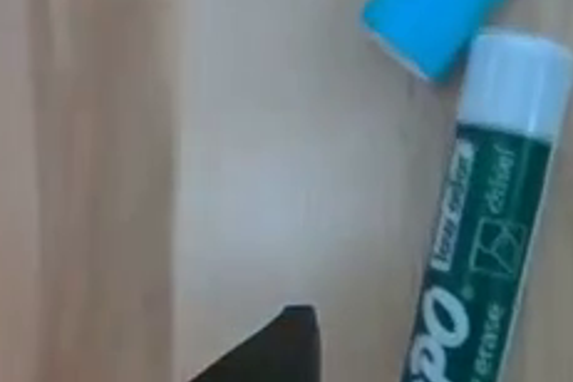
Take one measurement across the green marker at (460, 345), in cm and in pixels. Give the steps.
Physical size ≈ 1.6 cm
Endpoints: (413, 335), (508, 356)
Size in pixels = √((508 − 413)² + (356 − 335)²) = 97 px
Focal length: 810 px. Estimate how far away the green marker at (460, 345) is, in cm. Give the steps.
Distance = focal length × physical size ÷ size in pixels = 810 × 1.6 ÷ 97 = 13.4 cm
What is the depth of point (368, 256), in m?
0.148
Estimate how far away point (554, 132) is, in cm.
13.3
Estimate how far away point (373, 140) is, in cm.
14.9
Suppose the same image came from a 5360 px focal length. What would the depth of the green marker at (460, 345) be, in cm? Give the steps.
Distance = focal length × physical size ÷ size in pixels = 5360 × 1.6 ÷ 97 = 88.4 cm
